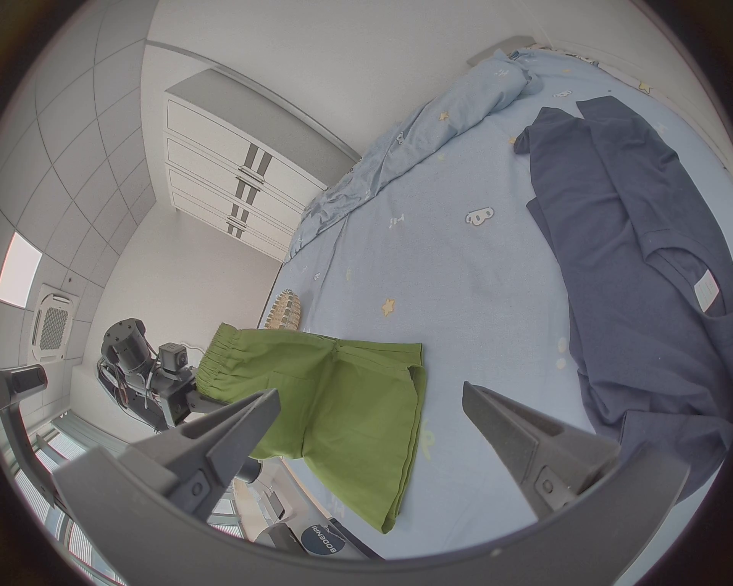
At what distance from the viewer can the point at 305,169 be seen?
1.246 metres

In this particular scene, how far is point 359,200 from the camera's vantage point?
73.7cm

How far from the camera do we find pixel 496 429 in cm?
5.6

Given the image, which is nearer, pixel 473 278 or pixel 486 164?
pixel 473 278

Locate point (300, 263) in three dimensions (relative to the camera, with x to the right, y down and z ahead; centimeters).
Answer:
(-37.0, -17.4, 108.2)

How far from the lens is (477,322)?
9.38 inches

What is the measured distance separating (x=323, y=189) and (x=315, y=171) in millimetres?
148

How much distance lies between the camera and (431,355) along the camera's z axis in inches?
10.61

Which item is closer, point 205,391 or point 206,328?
point 205,391

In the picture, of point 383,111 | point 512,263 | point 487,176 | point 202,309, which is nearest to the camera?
point 512,263

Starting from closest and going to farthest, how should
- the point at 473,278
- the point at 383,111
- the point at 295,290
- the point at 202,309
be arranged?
the point at 473,278 → the point at 295,290 → the point at 383,111 → the point at 202,309

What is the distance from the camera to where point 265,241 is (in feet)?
7.239

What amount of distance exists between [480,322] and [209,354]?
357mm

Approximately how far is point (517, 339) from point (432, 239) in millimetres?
243

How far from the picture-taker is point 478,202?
30.8 centimetres

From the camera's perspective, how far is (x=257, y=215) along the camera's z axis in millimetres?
1782

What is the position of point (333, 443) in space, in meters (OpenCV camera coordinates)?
(-0.058, 0.273, 0.306)

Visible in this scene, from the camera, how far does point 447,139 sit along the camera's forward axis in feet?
1.493

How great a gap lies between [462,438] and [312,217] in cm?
111.0

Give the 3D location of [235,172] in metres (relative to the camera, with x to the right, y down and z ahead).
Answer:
(-1.071, -0.998, 1.291)

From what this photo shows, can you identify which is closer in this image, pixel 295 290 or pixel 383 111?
pixel 295 290

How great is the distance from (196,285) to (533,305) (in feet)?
11.915

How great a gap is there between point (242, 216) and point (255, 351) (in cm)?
215.6
